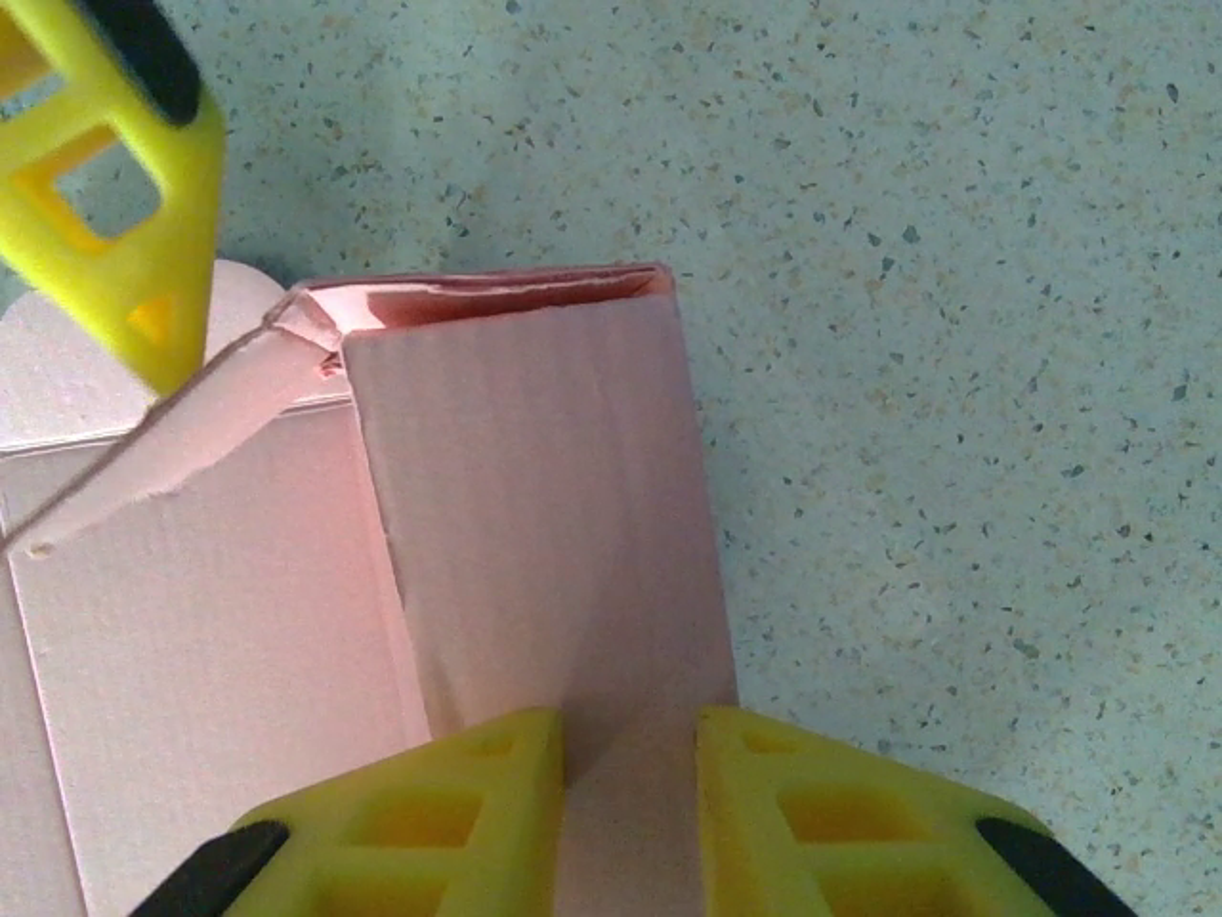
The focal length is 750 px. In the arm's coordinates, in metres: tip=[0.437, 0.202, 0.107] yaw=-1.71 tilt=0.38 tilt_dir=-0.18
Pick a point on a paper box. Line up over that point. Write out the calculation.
Paper box: pixel (443, 549)
Going straight down, the gripper lands at: (624, 743)
Error right in the picture ≈ -0.021 m
Error up in the picture ≈ 0.025 m
Picture right, in the arm's axes = (cos(yaw), sin(yaw)) = (cos(-1.71), sin(-1.71)) = (-0.139, -0.990)
Picture up, in the arm's axes = (-sin(yaw), cos(yaw)) = (0.990, -0.139)
Move = error right × picture right + error up × picture up = -0.021 × (-0.139, -0.990) + 0.025 × (0.990, -0.139) = (0.028, 0.017) m
New position = tip + move = (0.437, 0.202) + (0.028, 0.017) = (0.465, 0.219) m
Length of the move = √(0.028² + 0.017²) = 0.033 m
Lined up already (within 0.02 m)? 0.033 ≥ 0.02, so no
